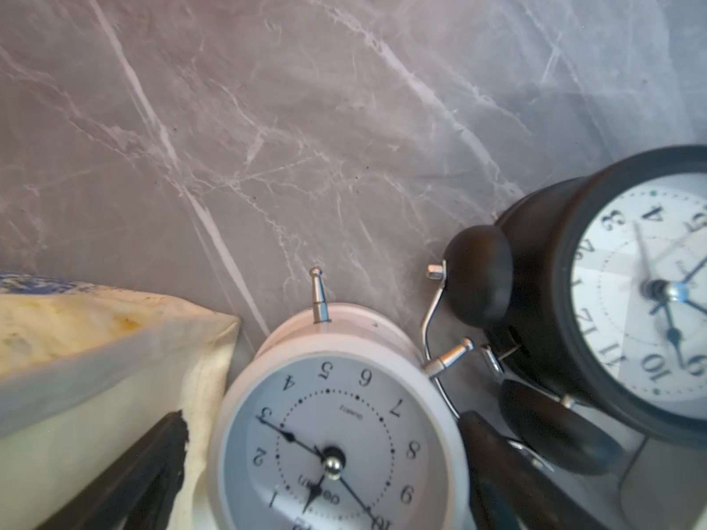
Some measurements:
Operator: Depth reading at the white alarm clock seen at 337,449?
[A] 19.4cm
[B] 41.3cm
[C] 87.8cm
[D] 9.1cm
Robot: D
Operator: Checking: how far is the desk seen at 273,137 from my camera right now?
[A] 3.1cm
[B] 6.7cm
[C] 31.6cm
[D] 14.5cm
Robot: D
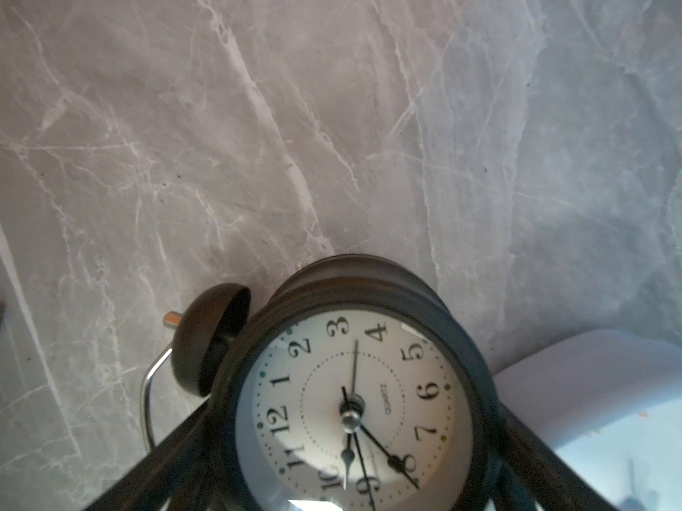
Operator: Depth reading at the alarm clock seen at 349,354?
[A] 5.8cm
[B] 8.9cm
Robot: B
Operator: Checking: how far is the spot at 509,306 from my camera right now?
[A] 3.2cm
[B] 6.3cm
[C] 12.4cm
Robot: C
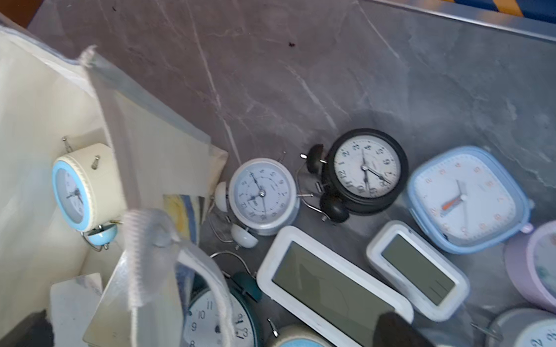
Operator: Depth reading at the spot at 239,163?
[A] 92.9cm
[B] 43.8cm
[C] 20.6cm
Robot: B
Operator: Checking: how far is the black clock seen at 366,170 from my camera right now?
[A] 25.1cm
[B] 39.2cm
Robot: B
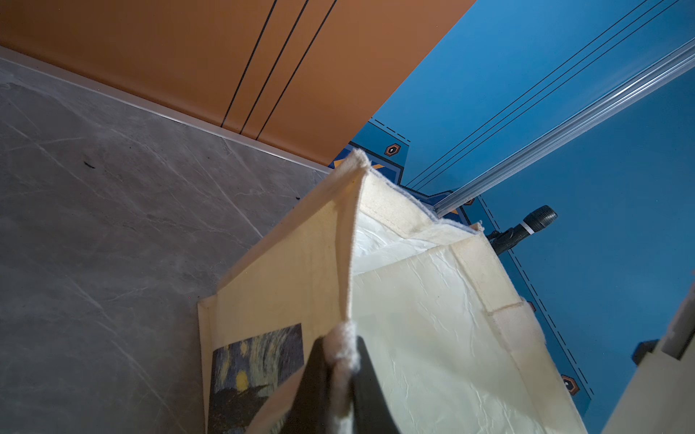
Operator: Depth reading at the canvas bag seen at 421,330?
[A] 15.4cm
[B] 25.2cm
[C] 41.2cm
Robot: B
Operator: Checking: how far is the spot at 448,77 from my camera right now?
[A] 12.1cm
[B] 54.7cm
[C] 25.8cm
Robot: B
